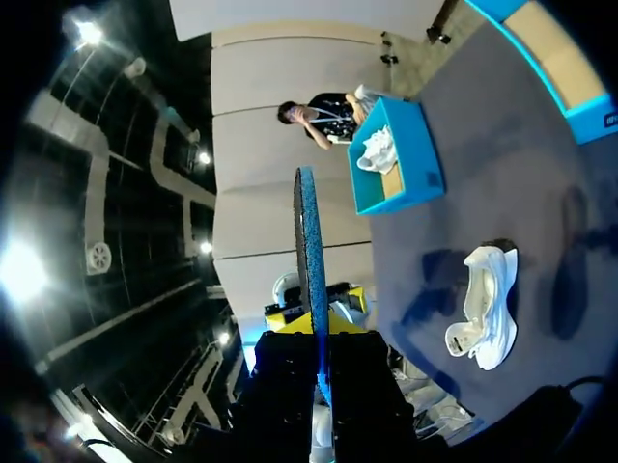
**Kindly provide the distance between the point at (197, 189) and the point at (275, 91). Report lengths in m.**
about 4.30 m

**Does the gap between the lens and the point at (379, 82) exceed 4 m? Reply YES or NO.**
NO

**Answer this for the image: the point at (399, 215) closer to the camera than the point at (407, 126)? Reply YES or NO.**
NO

